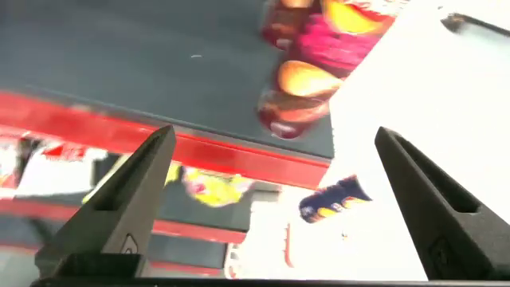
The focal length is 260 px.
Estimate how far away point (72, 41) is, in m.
0.277
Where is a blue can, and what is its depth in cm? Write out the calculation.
Pixel: (333, 198)
Endpoints: (328, 187), (337, 212)
Apparent span = √((337 - 328)² + (212 - 187)²) = 27 px
Actual span ≈ 5.0 cm
Depth = focal length × actual span / apparent span = 260 × 5.0 / 27 = 48.1 cm
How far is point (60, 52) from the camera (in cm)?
26.6
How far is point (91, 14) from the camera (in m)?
0.305
